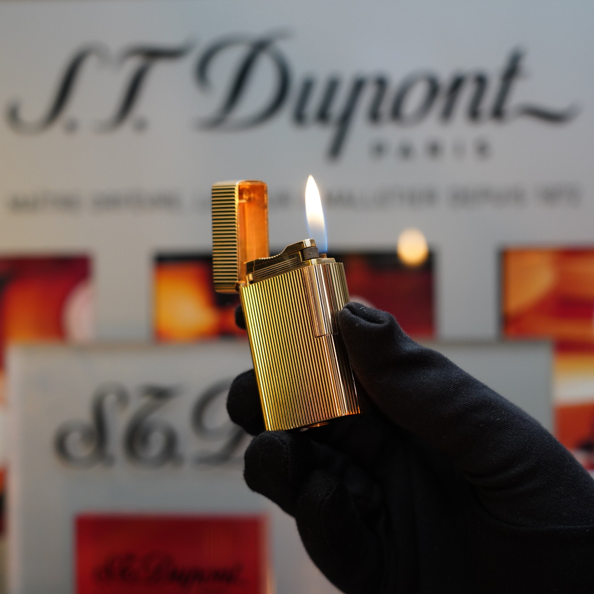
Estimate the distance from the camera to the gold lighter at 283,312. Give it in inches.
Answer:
9.8
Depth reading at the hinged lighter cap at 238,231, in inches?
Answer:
10.3
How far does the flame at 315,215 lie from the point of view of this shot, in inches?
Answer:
10.5
